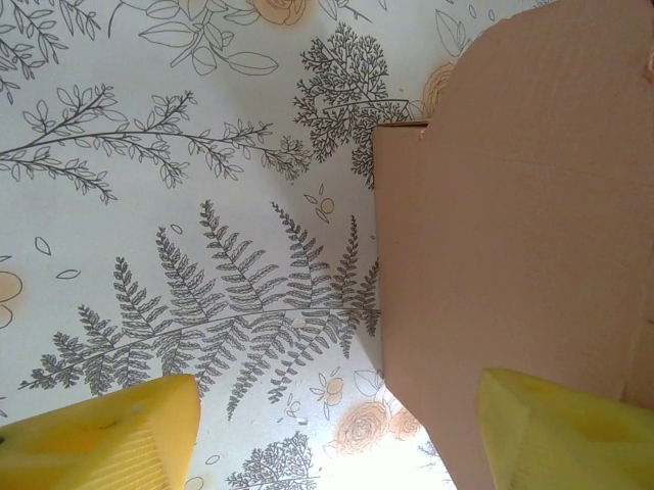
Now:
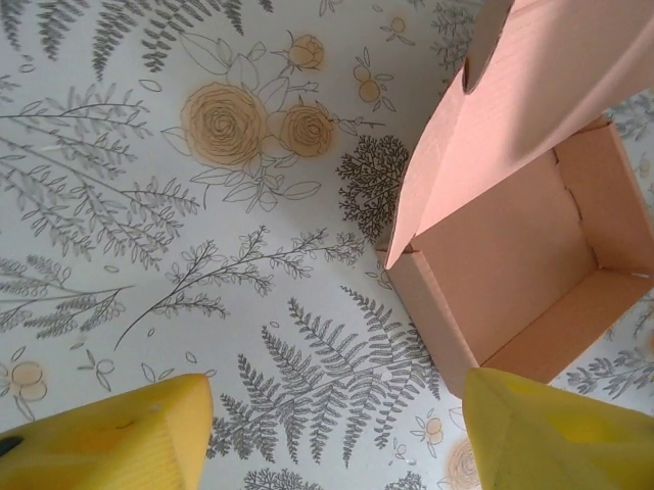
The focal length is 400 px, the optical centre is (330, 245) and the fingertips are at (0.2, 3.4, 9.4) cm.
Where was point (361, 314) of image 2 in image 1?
[287, 244]
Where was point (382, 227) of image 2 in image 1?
[337, 145]
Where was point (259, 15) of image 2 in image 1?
out of view
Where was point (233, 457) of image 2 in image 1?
[81, 391]
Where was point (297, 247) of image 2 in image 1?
[230, 137]
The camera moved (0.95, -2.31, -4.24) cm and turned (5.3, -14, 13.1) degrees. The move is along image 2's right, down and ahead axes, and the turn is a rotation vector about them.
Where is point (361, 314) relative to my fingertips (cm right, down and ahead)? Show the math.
Match in image 1: (287, 244)
Lens distortion: small
Without the rotation = (287, 244) rotated by (-5.3, 14, -13.1) degrees = (390, 280)
Shift in y = 280 − 314 = -34 px
Pixels from centre = 280 − 245 = 35 px
Depth = (focal length × move down − pixels from centre × move ahead) ÷ shift = (400 × (-2.31) − 35 × (-4.24)) ÷ (-34) = (-924 − (-148.4)) ÷ (-34) = -775.6 ÷ (-34) = 22.8 cm
Right of the camera = (x − centre x) × depth ÷ focal length = (361 − 330) × 22.8 ÷ 400 = 1.8 cm
Down from the camera = (y − centre y) × depth ÷ focal length = (314 − 245) × 22.8 ÷ 400 = 3.9 cm
Offset = (right, down, depth) − fingertips = (1.8, 3.9, 22.8) − (0.2, 3.4, 9.4) = (1.6, 0.5, 13.4) cm
Between the fingers? no
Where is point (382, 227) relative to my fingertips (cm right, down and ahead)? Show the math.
Match in image 1: (337, 145)
Lens distortion: small
Without the rotation = (337, 145) rotated by (-5.3, 14, -13.1) degrees = (416, 171)
Shift in y = 171 − 227 = -56 px
Pixels from centre = 171 − 245 = -74 px
Depth = (focal length × move down − pixels from centre × move ahead) ÷ shift = (400 × (-2.31) − (-74) × (-4.24)) ÷ (-56) = (-924 − 313.76) ÷ (-56) = -1237.76 ÷ (-56) = 22.1 cm
Right of the camera = (x − centre x) × depth ÷ focal length = (382 − 330) × 22.1 ÷ 400 = 2.9 cm
Down from the camera = (y − centre y) × depth ÷ focal length = (227 − 245) × 22.1 ÷ 400 = -1.0 cm
Offset = (right, down, depth) − fingertips = (2.9, -1.0, 22.1) − (0.2, 3.4, 9.4) = (2.7, -4.4, 12.7) cm
Between the fingers? no
